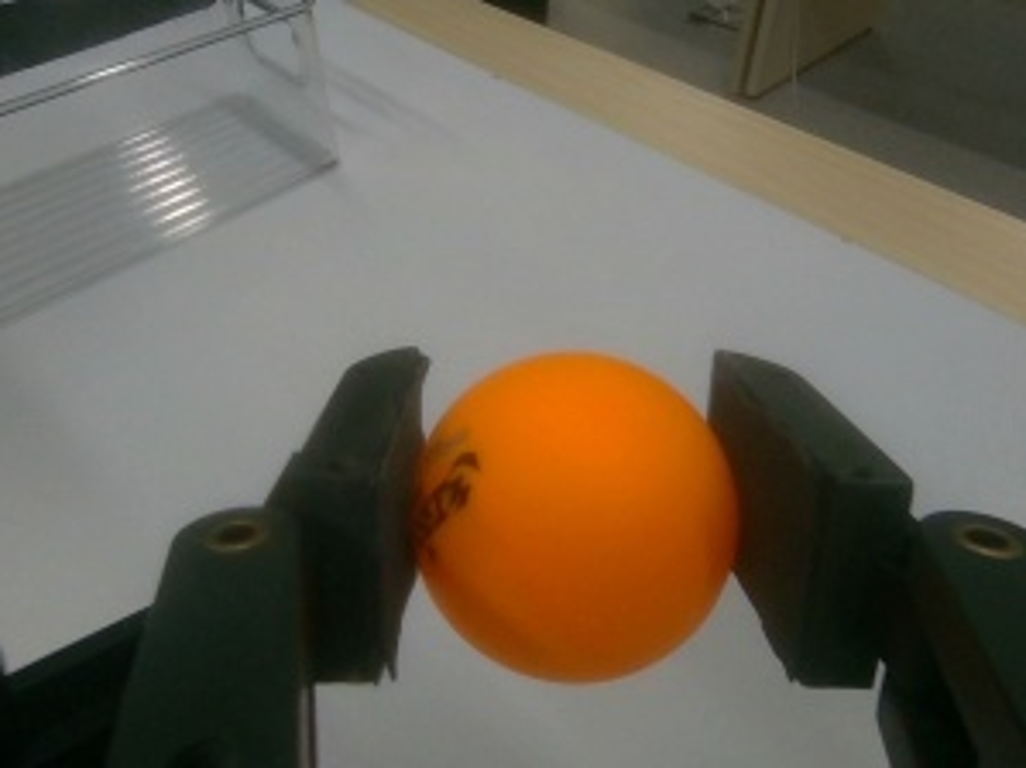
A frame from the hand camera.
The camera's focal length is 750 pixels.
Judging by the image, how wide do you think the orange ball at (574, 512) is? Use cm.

3.6 cm wide.

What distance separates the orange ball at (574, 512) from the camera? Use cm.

About 7.4 cm from the camera.

